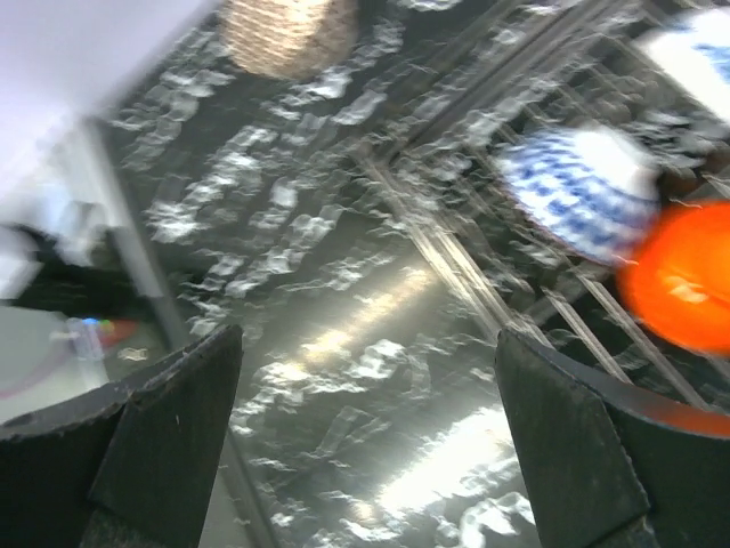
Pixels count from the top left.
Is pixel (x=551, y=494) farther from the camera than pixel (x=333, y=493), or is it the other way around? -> pixel (x=333, y=493)
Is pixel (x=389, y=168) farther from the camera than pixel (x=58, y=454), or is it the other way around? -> pixel (x=389, y=168)
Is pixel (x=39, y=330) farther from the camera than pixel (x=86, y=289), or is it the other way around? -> pixel (x=39, y=330)
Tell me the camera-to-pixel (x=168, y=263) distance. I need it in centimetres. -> 56.9 cm
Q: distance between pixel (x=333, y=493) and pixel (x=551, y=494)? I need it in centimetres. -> 38.2 cm
